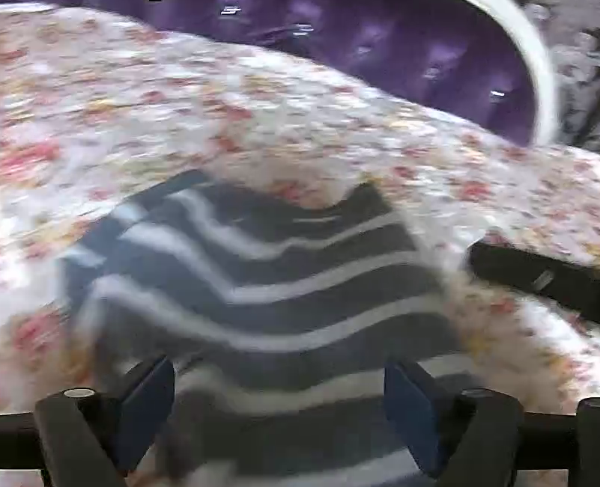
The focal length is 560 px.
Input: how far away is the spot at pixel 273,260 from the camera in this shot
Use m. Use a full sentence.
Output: Looking through the camera, the spot at pixel 273,260 is about 0.326 metres away.
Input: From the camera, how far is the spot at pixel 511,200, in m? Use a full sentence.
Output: The distance from the camera to the spot at pixel 511,200 is 0.550 metres.
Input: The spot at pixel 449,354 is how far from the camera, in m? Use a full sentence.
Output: The camera depth at the spot at pixel 449,354 is 0.258 metres.
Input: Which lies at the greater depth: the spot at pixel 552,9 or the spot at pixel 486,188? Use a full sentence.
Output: Comparing the spot at pixel 486,188 and the spot at pixel 552,9, the more distant object is the spot at pixel 552,9.
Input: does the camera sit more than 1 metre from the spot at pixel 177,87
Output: No.
